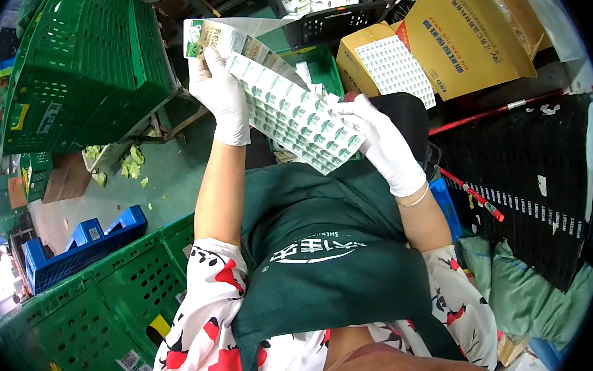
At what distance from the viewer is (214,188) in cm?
30.9

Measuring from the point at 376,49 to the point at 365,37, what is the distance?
64mm

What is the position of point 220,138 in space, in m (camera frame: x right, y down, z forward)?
(-0.107, -0.067, 0.288)

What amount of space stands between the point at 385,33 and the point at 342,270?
83.5 centimetres

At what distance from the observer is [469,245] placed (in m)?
0.819

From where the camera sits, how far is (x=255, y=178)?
56.6 cm

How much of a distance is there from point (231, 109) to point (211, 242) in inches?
8.16

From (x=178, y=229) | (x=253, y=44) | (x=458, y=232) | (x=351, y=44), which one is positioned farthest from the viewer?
(x=458, y=232)

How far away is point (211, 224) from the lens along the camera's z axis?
1.050ft

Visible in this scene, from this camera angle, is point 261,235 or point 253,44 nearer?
point 253,44

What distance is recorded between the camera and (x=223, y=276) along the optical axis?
264 mm

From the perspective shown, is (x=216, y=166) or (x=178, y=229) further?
(x=178, y=229)

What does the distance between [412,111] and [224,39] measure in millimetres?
402

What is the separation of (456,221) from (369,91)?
77.2cm

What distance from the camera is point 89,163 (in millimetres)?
980

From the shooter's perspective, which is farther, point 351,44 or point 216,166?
point 351,44

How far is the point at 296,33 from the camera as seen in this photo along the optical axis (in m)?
0.635

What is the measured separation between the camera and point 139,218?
1193mm

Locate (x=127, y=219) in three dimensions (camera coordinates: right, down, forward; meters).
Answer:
(-1.194, 0.246, 1.158)

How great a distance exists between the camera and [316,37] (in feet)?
2.291

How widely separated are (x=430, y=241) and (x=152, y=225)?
1.576m

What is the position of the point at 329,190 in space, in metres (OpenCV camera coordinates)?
(0.077, 0.011, 0.499)

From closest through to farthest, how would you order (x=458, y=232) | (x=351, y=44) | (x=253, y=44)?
(x=253, y=44) < (x=351, y=44) < (x=458, y=232)
